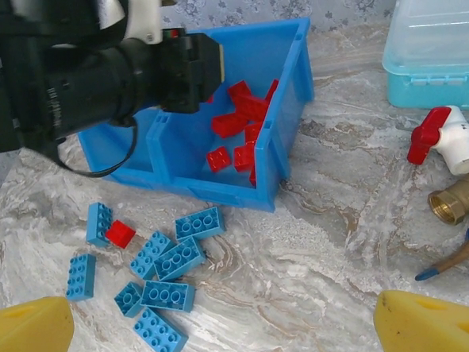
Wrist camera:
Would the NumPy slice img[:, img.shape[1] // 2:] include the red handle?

Yes.

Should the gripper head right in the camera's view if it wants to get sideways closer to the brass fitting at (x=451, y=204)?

Yes.

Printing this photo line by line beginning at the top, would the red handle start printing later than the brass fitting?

No.

